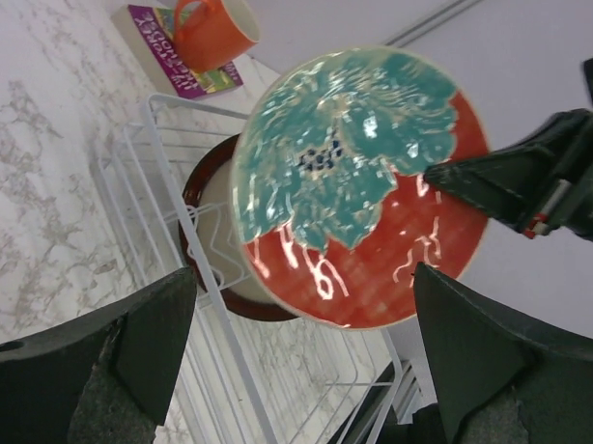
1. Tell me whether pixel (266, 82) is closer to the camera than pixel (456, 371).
no
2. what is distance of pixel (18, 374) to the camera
6.0 centimetres
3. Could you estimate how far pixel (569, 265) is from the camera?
75.2 centimetres
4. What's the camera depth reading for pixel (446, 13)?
84.0 centimetres
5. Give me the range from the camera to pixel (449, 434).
10.9 centimetres
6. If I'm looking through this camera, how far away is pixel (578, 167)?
27.1 centimetres
